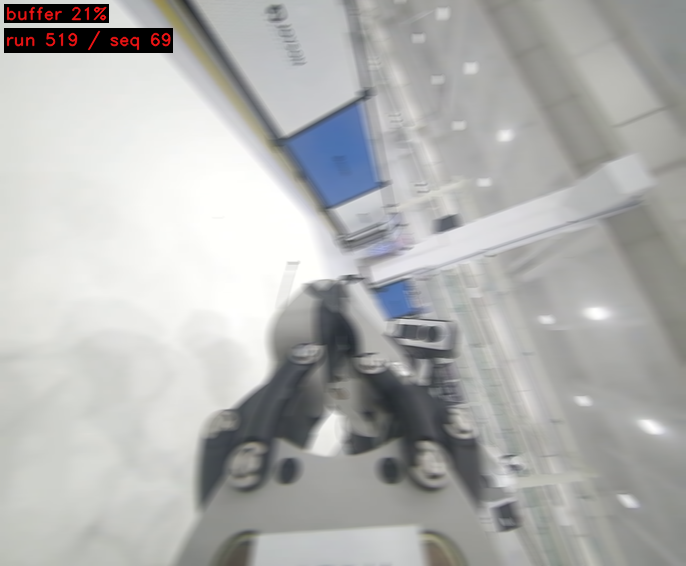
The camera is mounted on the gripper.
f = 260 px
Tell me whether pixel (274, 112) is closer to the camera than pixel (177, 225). no
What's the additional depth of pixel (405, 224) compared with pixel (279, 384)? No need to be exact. 4.9 m
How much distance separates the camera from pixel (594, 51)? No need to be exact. 2.1 m
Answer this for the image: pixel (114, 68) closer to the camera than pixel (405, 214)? yes
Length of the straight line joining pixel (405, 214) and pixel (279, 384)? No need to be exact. 5.4 m
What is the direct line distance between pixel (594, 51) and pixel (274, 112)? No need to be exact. 3.1 m
